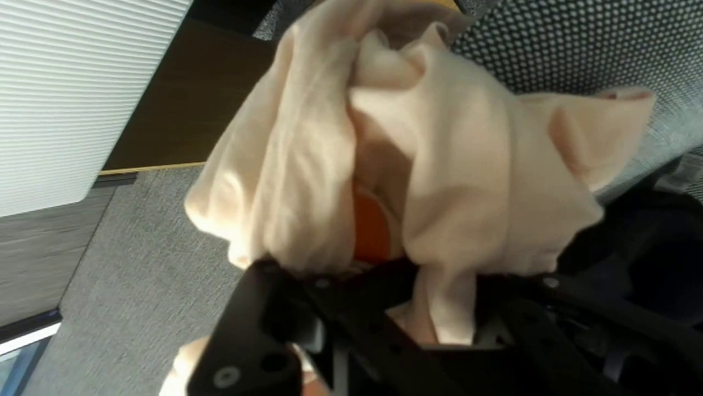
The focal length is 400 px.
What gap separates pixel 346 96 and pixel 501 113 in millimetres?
44

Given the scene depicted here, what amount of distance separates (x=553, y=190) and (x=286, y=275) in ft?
0.270

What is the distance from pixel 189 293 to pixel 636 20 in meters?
1.761

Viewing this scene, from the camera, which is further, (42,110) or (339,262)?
(42,110)

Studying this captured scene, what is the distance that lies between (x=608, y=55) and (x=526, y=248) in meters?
0.079

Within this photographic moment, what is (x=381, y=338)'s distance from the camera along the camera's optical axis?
86 millimetres

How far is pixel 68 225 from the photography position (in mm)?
1652

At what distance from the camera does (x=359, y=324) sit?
91 millimetres

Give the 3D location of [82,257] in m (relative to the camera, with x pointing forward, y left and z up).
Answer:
(1.909, 1.278, -0.272)

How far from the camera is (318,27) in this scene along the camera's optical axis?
127 millimetres

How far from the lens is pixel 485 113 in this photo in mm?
113

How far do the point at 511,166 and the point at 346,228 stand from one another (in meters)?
0.051

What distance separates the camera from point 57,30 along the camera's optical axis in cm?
30.5

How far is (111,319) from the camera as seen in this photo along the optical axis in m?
1.901

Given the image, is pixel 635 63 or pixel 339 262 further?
pixel 635 63

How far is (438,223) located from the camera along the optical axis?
0.120 metres

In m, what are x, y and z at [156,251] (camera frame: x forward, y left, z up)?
(1.698, 0.827, -0.215)

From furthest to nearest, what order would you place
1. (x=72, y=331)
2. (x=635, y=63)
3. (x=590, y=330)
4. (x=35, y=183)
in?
(x=72, y=331) → (x=35, y=183) → (x=635, y=63) → (x=590, y=330)

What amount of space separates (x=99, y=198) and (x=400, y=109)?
187.6cm

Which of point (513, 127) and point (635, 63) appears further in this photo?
point (635, 63)

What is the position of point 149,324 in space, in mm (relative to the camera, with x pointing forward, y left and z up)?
(1791, 904, -551)

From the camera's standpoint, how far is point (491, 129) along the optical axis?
0.371ft

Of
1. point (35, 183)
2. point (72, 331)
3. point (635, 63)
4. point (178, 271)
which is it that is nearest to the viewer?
point (635, 63)
